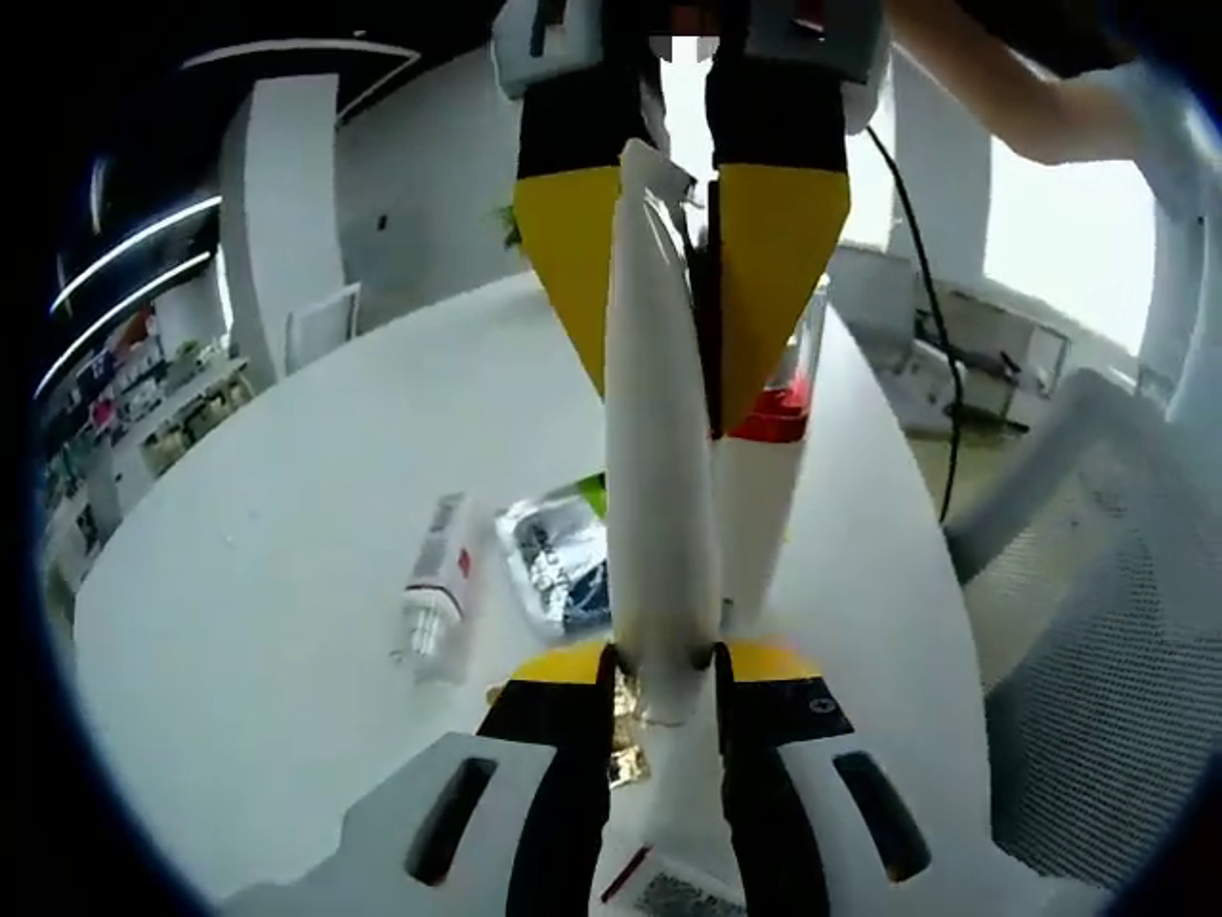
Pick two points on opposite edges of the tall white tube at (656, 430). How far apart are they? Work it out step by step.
Physical size ~ 1.6 cm
Edges: (608, 433), (707, 428)
Size in the image = sqrt((707 - 608)**2 + (433 - 428)**2) = 99 px
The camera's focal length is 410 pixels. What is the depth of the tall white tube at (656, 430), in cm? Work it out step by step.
Distance from the camera = focal length * physical size / size in the image = 410 * 1.6 / 99 = 6.6 cm
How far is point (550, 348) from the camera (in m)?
0.57
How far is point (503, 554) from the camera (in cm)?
23.8
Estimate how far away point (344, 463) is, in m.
0.33
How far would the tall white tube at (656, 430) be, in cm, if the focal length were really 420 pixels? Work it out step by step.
Distance from the camera = focal length * physical size / size in the image = 420 * 1.6 / 99 = 6.8 cm
